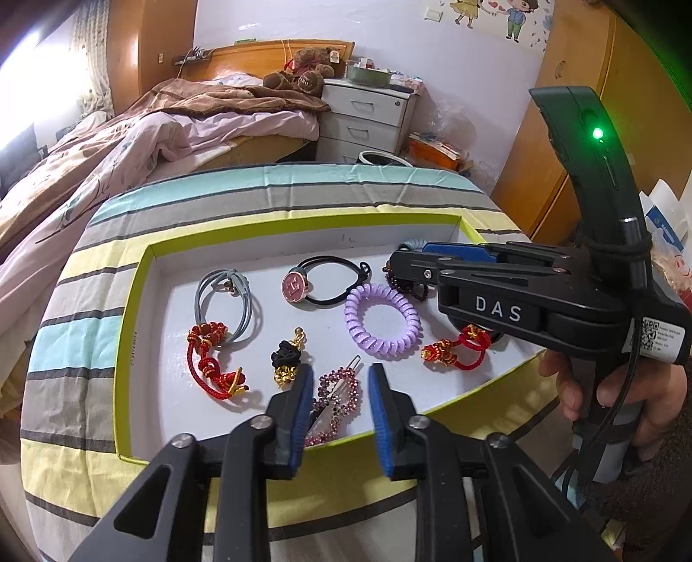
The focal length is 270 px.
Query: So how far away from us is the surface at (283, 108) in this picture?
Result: 0.863 m
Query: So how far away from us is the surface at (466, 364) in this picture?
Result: 0.167 m
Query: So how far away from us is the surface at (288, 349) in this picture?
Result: 0.142 m
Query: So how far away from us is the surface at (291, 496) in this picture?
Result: 0.106 m
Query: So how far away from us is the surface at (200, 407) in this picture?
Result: 0.125 m
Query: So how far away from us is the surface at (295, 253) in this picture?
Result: 0.208 m
